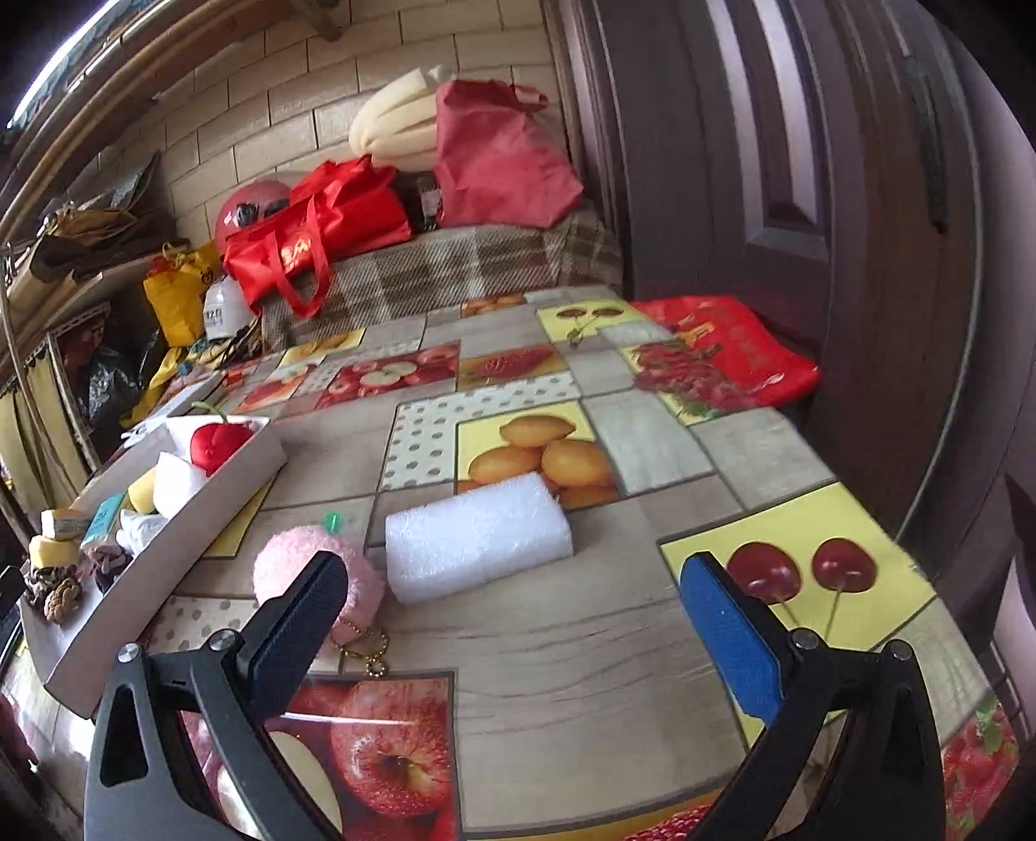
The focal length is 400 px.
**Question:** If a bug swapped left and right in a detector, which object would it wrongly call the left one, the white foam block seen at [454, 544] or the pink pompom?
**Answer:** The white foam block

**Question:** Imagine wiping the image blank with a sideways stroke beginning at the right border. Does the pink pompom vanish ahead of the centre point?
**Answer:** No

